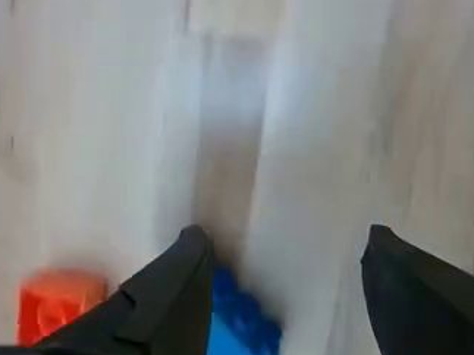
Query: Fingertips to the orange block near (62, 308): how far in cm? Leave out the unit.
Result: 13.6
Query: Along the approach direction, how far must the gripper still advance to reach the blue block near (241, 333) in cm? Leave out the unit.
Result: 6.0
Query: You're trying to reach the blue block near (241, 333). Move left or right?
Result: left
Query: How far should the fingers shift up or down, in the wrist frame, to be in line with the blue block near (241, 333) in cm? Leave out the unit. Use signs: + is down.
Result: 7.1
